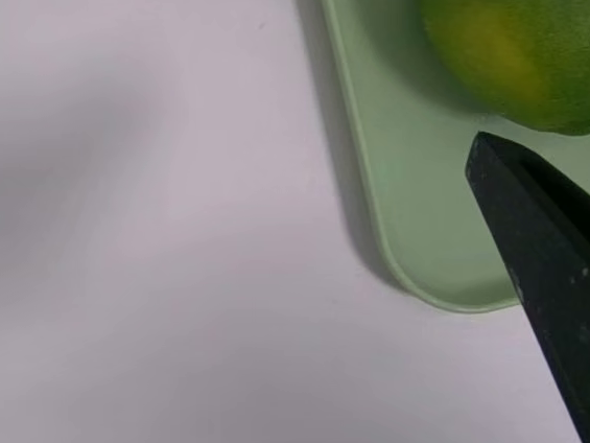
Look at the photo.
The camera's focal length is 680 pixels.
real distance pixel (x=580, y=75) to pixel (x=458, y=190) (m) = 0.065
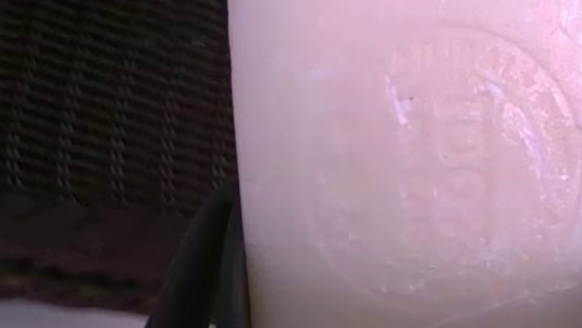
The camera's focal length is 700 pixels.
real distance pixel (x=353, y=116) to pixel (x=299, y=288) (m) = 0.028
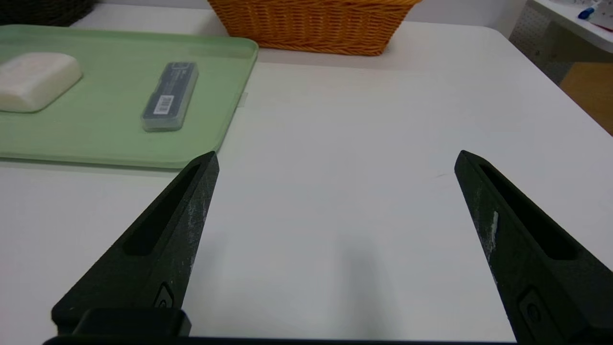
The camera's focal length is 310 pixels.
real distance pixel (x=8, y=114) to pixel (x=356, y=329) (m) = 0.388
